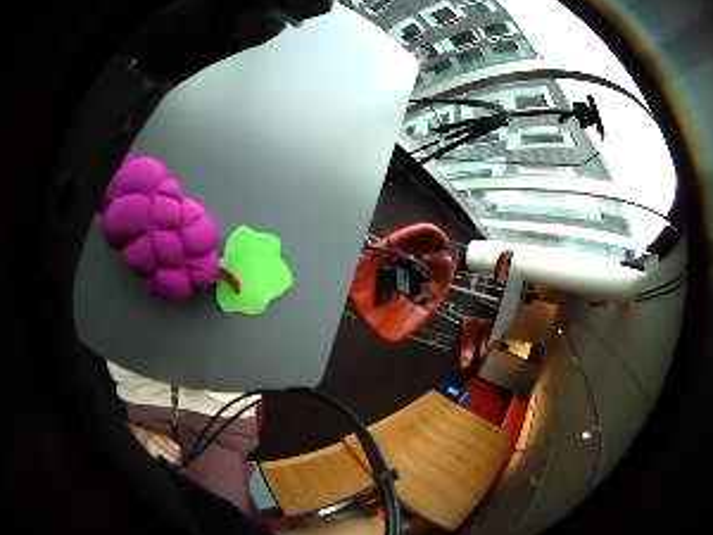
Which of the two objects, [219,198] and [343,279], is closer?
[219,198]

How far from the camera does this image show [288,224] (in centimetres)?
14.2

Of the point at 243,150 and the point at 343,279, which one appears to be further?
the point at 343,279

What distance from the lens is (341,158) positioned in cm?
15.4

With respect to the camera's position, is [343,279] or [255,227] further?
[343,279]

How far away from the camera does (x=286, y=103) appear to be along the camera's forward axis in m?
0.110

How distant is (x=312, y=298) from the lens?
169 mm

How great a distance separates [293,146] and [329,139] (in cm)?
3.7

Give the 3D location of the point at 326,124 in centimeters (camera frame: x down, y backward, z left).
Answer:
(-13.4, -13.7, 2.9)

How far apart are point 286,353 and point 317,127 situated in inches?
8.54

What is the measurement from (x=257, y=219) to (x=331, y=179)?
7.6cm

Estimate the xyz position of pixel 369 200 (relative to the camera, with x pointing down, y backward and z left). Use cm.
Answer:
(-7.2, -18.5, -1.4)

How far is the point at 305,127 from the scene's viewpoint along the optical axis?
0.126m

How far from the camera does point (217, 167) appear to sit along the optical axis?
97 mm

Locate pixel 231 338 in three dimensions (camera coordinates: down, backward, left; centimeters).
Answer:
(6.3, -13.0, 10.7)

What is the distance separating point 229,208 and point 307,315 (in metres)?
0.116

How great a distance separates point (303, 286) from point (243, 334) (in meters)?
0.069

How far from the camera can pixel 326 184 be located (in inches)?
6.01

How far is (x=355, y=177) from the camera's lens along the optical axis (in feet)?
0.552

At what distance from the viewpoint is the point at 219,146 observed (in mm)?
93
